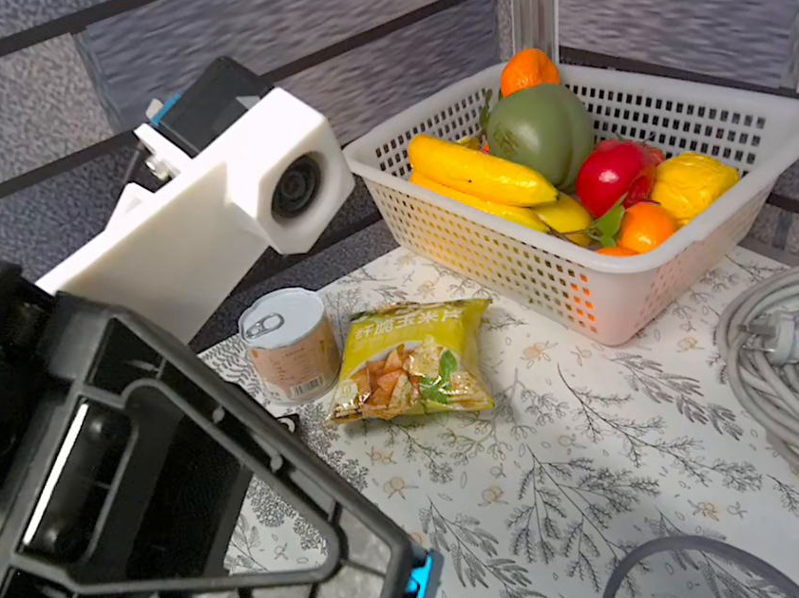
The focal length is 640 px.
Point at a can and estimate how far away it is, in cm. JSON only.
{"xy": [285, 329], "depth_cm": 52.2}
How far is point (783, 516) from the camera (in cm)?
38.5
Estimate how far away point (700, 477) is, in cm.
41.7
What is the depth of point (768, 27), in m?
0.525
